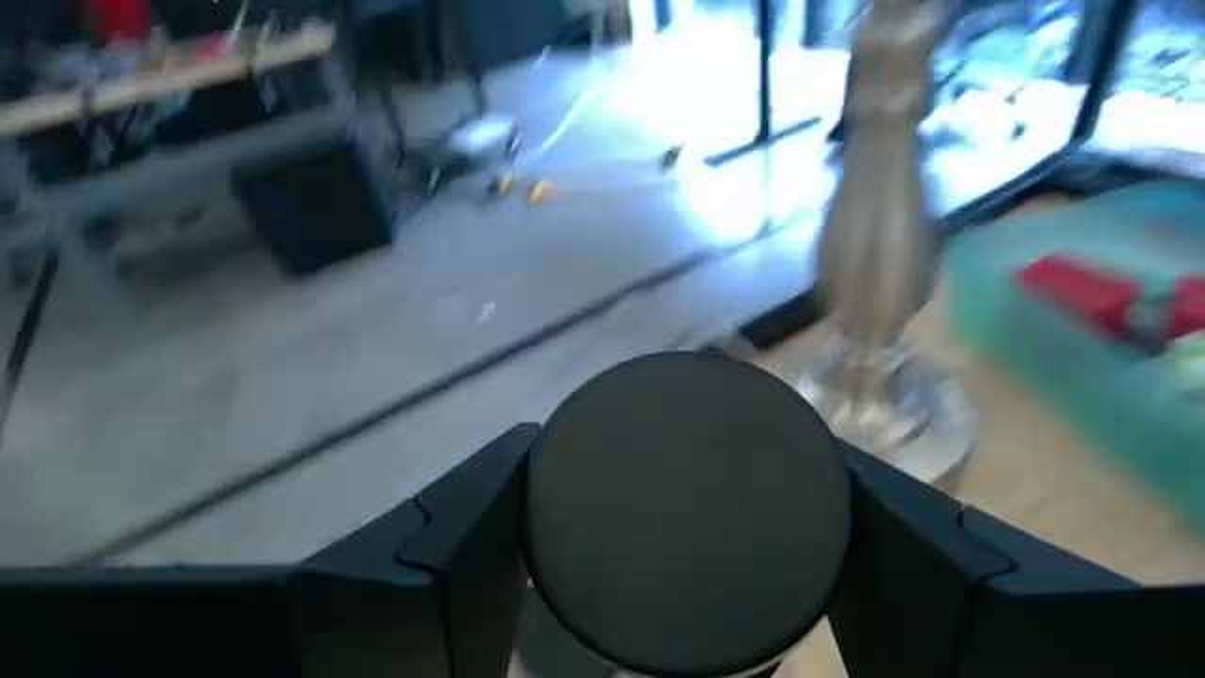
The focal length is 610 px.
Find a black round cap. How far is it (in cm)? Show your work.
Position in the image: (688, 518)
Edges: (526, 514), (850, 514)
Size in the image = 850 - 526 = 324 px
Physical size ≈ 4.3 cm
Distance = focal length × physical size / size in the image = 610 × 4.3 / 324 = 8.1 cm
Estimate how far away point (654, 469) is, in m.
0.084
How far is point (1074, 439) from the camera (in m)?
0.363
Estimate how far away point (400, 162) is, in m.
3.228
